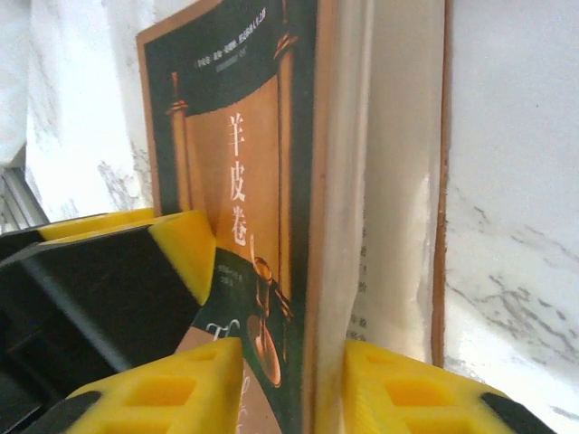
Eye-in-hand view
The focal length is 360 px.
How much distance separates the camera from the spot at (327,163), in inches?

Close to 3.3 in.

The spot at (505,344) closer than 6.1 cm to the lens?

no

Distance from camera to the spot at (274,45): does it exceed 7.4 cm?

yes

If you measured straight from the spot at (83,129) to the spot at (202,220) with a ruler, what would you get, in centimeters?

Roughly 17.8 cm.

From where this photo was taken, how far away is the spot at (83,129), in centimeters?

It's roughly 26.5 cm from the lens.

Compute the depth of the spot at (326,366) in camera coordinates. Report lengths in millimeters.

It's roughly 88 mm from the lens.

